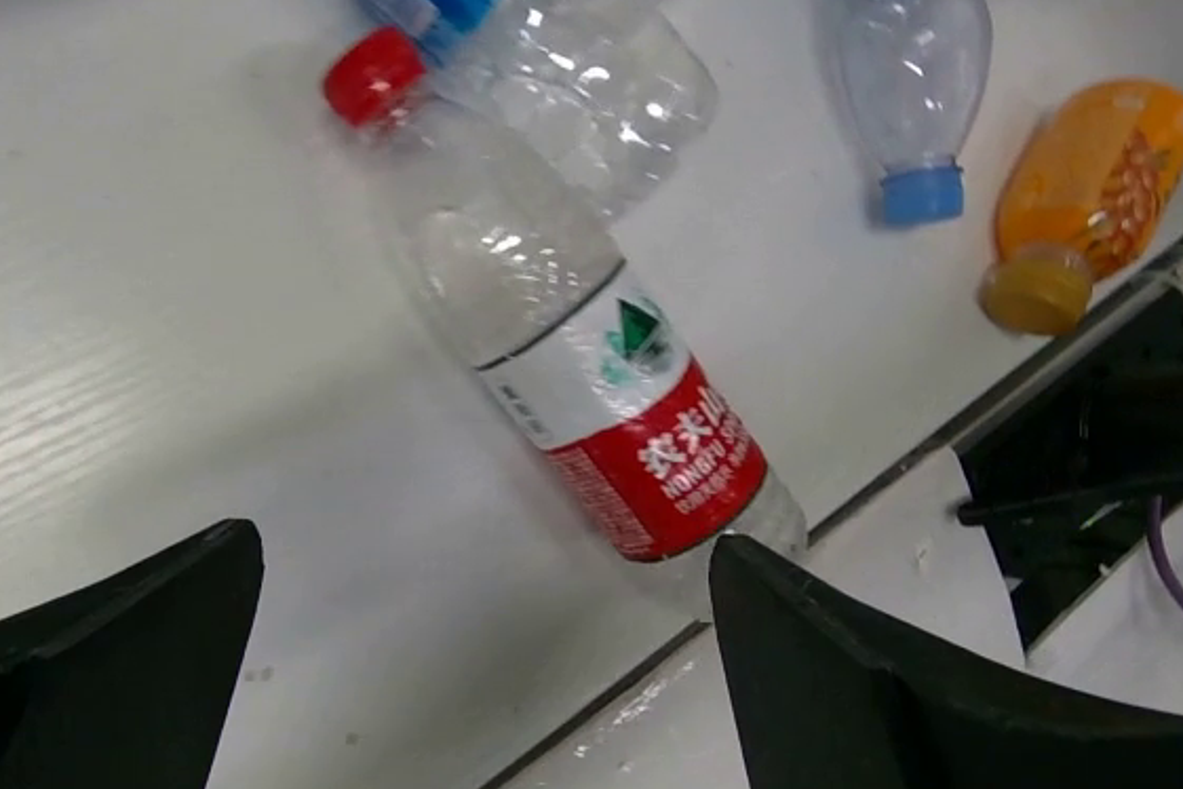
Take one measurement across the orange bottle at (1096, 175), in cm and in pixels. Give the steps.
Actual size ≈ 12.4 cm
Endpoints: (1019, 331), (1144, 81)
Size in pixels = √((1144 − 1019)² + (331 − 81)²) = 280 px
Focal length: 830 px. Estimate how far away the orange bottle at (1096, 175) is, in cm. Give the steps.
Distance = focal length × actual size / size in pixels = 830 × 12.4 / 280 = 36.8 cm
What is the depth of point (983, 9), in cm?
37.2
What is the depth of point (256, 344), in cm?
27.1
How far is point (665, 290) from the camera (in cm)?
33.4
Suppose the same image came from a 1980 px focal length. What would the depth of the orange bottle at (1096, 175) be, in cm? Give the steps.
Distance = focal length × actual size / size in pixels = 1980 × 12.4 / 280 = 87.7 cm
